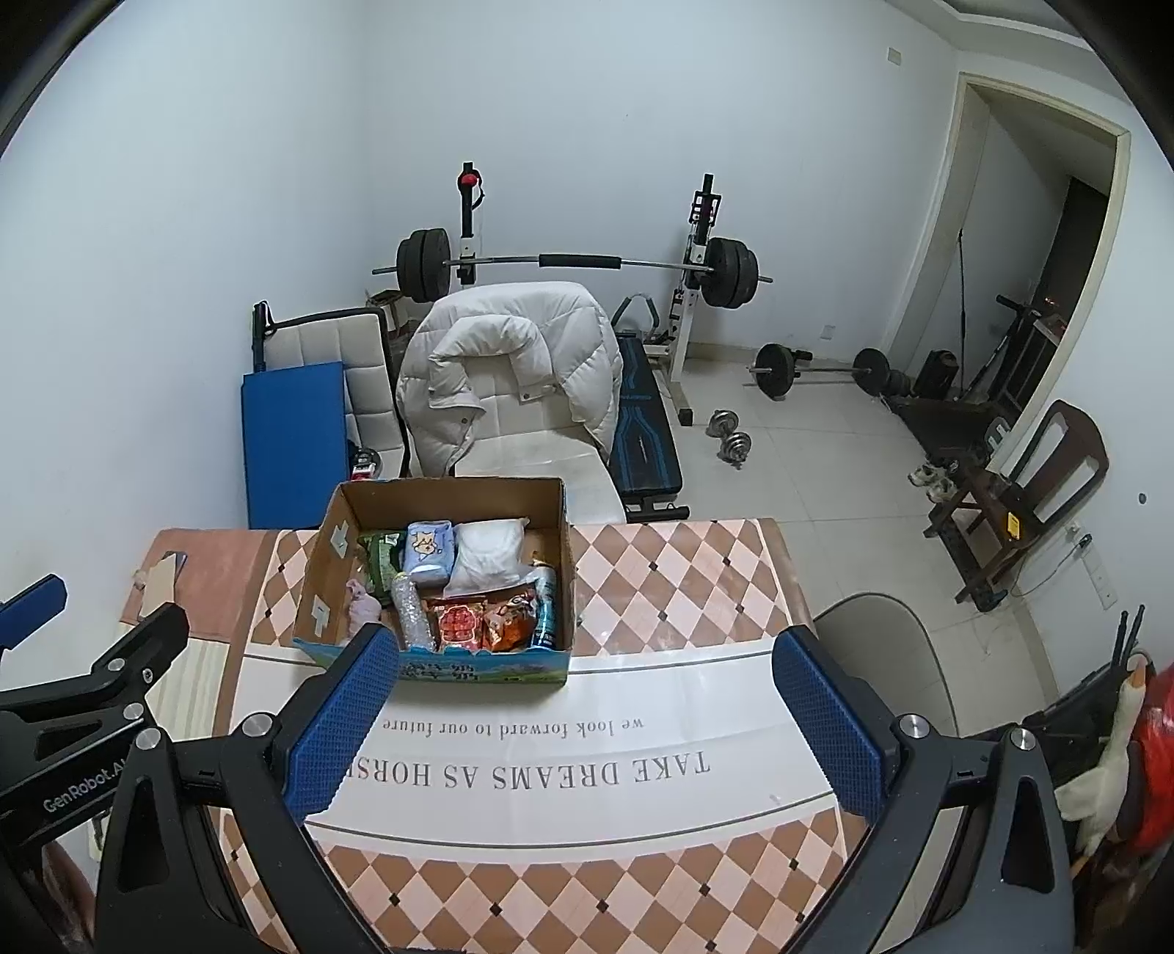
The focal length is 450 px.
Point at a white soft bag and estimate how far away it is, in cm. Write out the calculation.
Position in the image: (489, 545)
Edge pixels: (483, 521), (487, 591)
Apparent size = √((487 - 483)² + (591 - 521)²) = 70 px
Real size ≈ 9.7 cm
Distance from the camera = focal length × real size / apparent size = 450 × 9.7 / 70 = 62.4 cm
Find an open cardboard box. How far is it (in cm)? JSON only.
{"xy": [323, 566], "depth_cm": 53.3}
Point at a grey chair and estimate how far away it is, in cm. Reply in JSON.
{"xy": [873, 647], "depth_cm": 50.7}
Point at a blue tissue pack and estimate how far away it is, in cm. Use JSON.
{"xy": [428, 545], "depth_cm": 61.2}
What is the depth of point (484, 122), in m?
1.398
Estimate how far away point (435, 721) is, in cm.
48.7
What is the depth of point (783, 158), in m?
1.543
